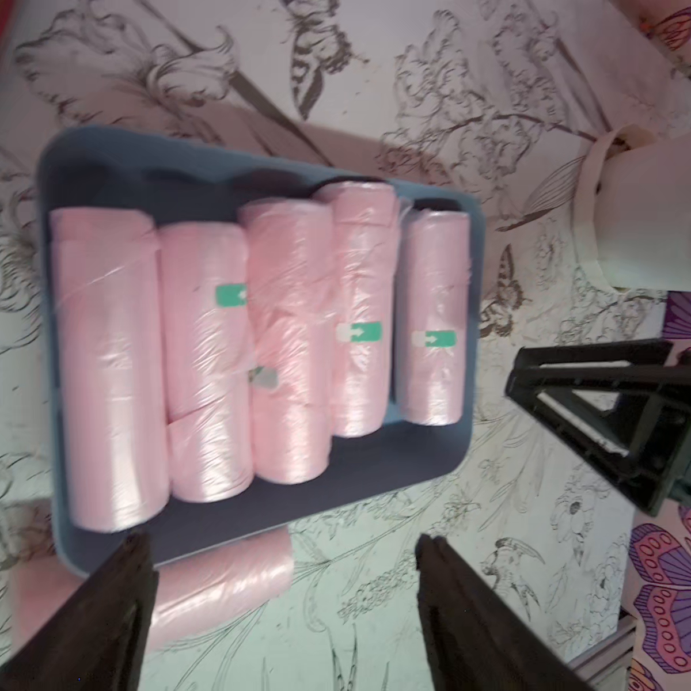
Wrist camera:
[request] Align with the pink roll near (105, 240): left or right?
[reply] That's left.
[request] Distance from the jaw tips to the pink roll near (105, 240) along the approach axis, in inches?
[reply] That'd be 3.6 inches.
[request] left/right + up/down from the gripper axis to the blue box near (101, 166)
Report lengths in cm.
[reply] The alignment correction needed for the blue box near (101, 166) in the gripper's frame is 8.8 centimeters to the left and 7.3 centimeters up.
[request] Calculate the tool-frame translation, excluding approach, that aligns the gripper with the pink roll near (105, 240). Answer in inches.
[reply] It's 2.9 inches to the left and 2.0 inches up.
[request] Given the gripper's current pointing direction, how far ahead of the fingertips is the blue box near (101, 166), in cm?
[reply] Looks like 13.3 centimeters.
